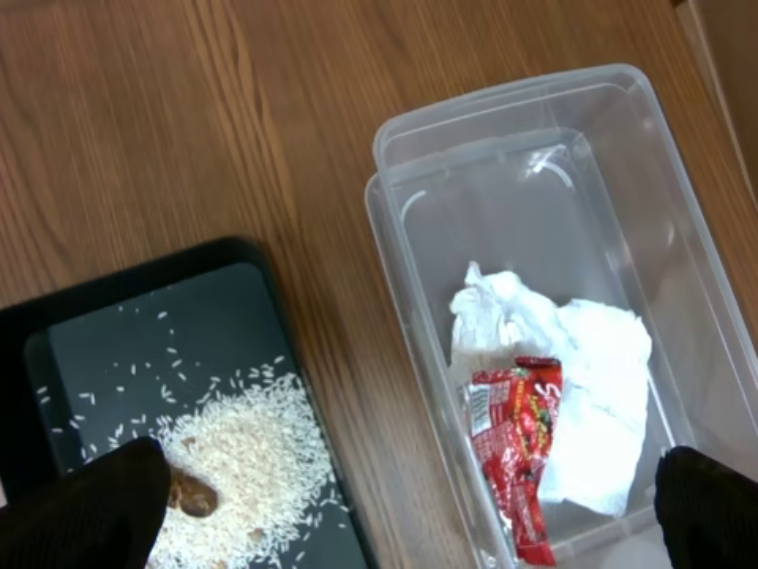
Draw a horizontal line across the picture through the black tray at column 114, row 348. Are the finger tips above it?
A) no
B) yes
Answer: A
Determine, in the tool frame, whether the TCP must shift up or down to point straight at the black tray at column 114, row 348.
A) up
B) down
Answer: B
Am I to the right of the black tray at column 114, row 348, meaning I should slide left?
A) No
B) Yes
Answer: B
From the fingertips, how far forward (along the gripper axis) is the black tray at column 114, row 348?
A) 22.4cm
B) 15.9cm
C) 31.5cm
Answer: A
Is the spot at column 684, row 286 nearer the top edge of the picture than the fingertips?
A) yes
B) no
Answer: A
